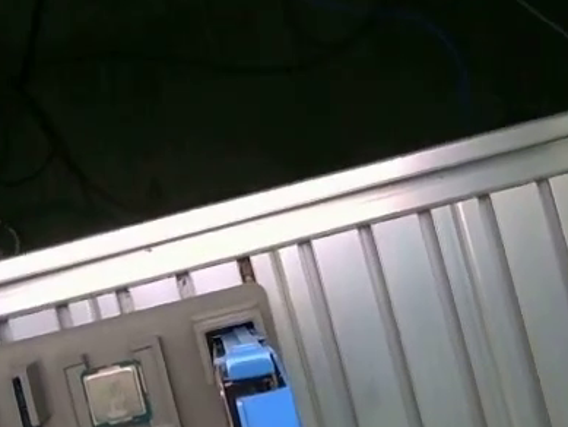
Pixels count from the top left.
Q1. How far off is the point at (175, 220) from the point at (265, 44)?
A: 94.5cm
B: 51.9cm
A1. A

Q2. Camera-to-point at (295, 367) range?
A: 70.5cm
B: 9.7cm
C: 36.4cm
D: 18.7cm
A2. C

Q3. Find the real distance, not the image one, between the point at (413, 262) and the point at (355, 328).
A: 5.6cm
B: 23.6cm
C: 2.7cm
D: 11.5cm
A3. A

